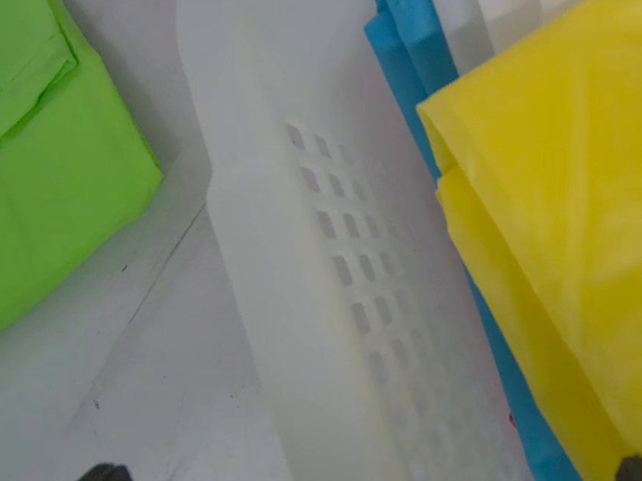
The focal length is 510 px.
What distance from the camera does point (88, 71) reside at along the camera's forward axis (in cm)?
21.2

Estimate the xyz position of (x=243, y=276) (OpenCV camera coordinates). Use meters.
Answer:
(-0.015, 0.006, 0.102)

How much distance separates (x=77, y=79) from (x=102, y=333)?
0.326 feet

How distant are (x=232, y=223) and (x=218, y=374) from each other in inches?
4.62

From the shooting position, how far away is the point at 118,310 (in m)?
0.219

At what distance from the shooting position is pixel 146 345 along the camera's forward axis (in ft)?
0.704

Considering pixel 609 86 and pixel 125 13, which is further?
pixel 125 13

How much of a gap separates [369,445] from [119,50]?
8.04 inches

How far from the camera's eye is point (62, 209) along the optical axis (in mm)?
209

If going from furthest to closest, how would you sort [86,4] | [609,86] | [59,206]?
1. [86,4]
2. [59,206]
3. [609,86]

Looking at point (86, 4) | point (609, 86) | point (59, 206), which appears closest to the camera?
point (609, 86)

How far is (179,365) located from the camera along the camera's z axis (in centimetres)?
21.1

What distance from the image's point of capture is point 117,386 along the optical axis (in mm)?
216

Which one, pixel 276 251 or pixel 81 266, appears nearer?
pixel 276 251

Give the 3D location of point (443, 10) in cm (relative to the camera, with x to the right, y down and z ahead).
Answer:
(3.0, -5.3, 11.7)

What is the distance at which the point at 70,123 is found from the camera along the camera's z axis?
21.1 cm

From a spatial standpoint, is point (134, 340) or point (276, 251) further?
point (134, 340)

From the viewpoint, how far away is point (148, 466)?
21.0 centimetres

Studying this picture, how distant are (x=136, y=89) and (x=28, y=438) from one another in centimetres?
14.3

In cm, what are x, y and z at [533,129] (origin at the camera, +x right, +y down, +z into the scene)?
(4.5, -2.2, 10.2)

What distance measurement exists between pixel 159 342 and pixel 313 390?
132 millimetres

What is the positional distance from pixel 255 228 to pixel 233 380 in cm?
11.6

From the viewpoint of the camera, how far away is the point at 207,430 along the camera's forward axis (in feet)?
0.677
